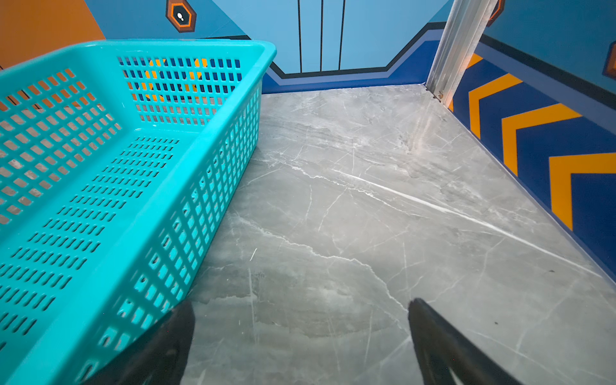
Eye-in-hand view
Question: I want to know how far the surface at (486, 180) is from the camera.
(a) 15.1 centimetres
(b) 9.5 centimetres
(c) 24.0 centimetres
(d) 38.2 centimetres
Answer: c

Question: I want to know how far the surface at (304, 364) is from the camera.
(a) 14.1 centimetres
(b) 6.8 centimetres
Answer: a

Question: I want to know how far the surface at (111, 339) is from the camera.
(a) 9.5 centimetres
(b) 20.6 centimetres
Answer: a

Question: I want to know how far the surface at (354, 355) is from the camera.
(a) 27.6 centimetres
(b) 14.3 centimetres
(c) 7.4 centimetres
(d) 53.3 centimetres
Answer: b

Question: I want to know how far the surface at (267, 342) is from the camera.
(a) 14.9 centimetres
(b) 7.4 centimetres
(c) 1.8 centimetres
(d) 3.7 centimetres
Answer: a

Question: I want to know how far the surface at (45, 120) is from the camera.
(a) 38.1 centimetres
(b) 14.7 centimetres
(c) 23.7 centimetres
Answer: c

